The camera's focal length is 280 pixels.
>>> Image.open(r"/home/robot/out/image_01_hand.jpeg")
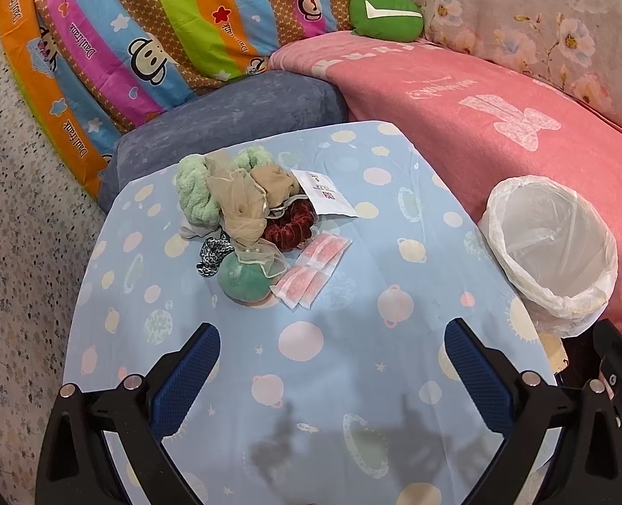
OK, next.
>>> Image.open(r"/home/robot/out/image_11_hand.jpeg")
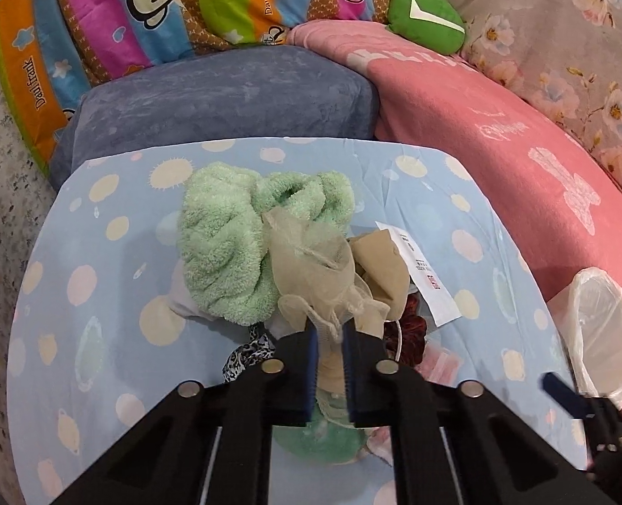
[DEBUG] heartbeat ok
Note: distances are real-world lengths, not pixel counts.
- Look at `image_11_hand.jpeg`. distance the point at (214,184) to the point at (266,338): 11.4 cm
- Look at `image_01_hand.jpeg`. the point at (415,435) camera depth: 20.7 cm
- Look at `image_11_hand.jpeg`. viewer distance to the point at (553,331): 23.7 cm
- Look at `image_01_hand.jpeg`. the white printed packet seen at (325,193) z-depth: 37.8 cm
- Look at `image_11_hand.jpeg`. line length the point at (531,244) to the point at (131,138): 74.4 cm
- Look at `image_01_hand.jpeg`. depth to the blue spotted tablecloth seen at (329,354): 27.2 cm
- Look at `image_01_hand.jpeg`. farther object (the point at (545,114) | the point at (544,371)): the point at (545,114)
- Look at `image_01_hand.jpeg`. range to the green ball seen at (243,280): 30.7 cm
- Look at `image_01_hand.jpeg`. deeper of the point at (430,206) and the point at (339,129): the point at (339,129)
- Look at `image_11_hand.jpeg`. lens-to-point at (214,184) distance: 14.7 cm
